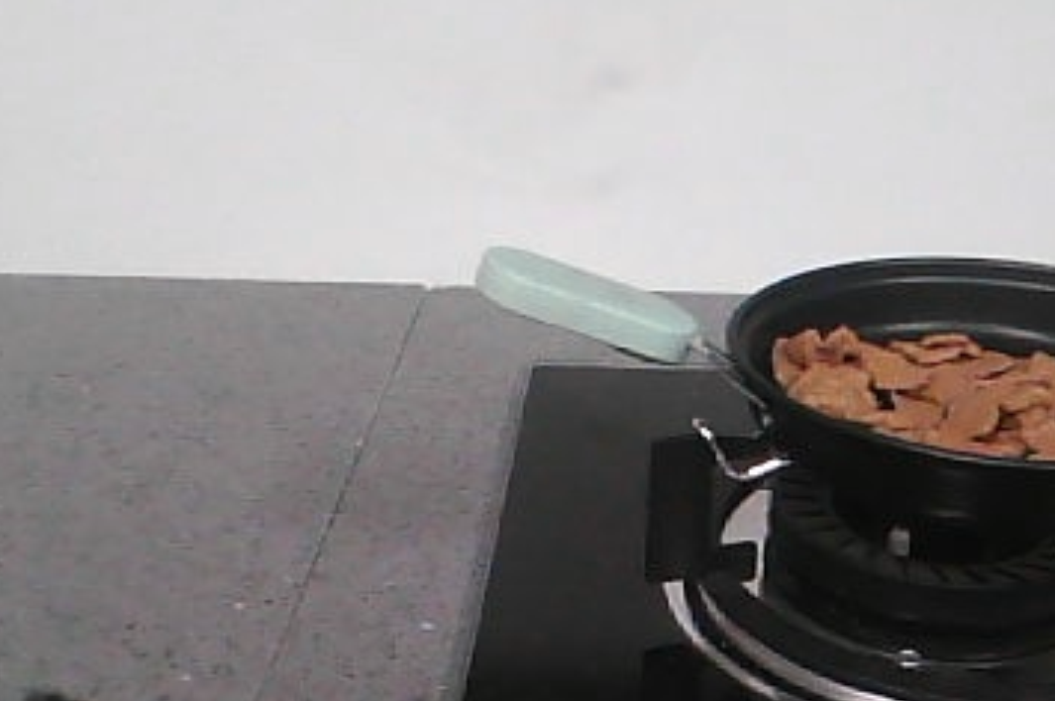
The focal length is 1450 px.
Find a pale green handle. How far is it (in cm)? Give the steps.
Location: (521, 280)
Edges: (480, 269), (695, 340)
Size in pixels = √((695 − 480)² + (340 − 269)²) = 226 px
Physical size ≈ 6.3 cm
Distance = focal length × physical size / size in pixels = 1450 × 6.3 / 226 = 40.4 cm
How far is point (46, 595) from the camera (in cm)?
47.4
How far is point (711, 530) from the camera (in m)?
0.451
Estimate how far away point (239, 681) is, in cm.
43.6
